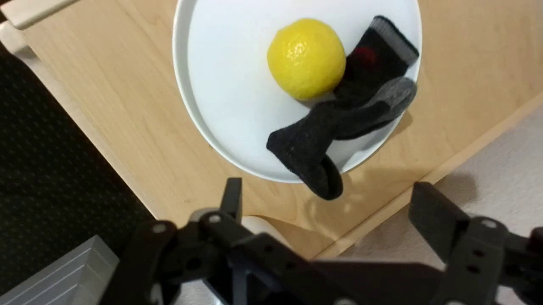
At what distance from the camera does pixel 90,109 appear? About 27 cm
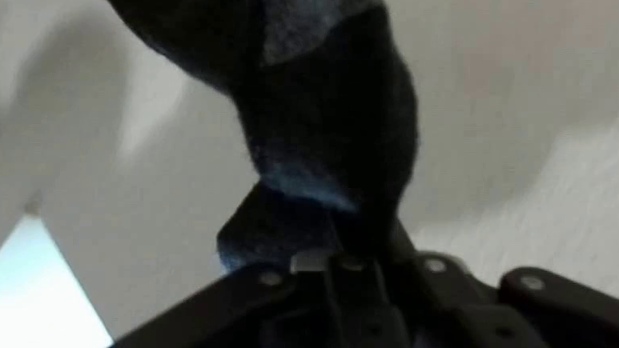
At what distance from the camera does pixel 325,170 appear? About 15 cm
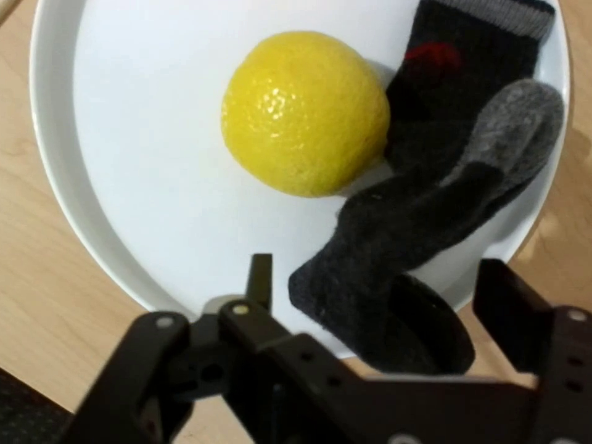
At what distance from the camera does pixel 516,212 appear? About 24 cm
